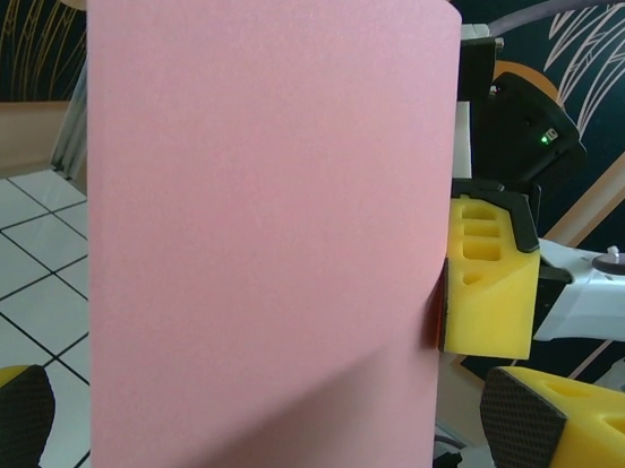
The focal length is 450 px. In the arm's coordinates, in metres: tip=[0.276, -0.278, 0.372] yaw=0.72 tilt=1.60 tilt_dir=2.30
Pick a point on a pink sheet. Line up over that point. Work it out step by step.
Pink sheet: at (274, 88)
Going straight down, the gripper lands at: (267, 386)
Error right in the picture ≈ -0.027 m
Error up in the picture ≈ 0.007 m
Picture right, in the arm's axes = (cos(yaw), sin(yaw)) = (cos(0.72), sin(0.72)) = (0.752, 0.659)
Picture up, in the arm's axes = (-sin(yaw), cos(yaw)) = (-0.659, 0.752)
Move = error right * picture right + error up * picture up = -0.027 * (0.752, 0.659) + 0.007 * (-0.659, 0.752) = (-0.025, -0.013) m
Goal = tip + move = (0.276, -0.278) + (-0.025, -0.013) = (0.251, -0.291) m
Length of the move = sqrt((-0.025)^2 + (-0.013)^2) = 0.028 m
Already lined up (within 0.02 m)? 0.028 >= 0.02, so no
